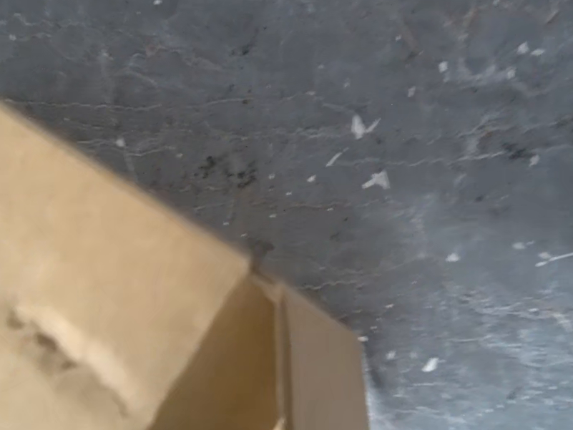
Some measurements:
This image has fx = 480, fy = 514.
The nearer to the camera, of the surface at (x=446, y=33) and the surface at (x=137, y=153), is the surface at (x=446, y=33).
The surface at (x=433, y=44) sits 217 millimeters from the camera.
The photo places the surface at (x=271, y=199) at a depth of 236 millimeters.
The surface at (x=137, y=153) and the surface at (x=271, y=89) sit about 79 millimeters from each other.
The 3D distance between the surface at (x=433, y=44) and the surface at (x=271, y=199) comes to 96 millimeters.
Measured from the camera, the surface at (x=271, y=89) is 240 millimeters away.
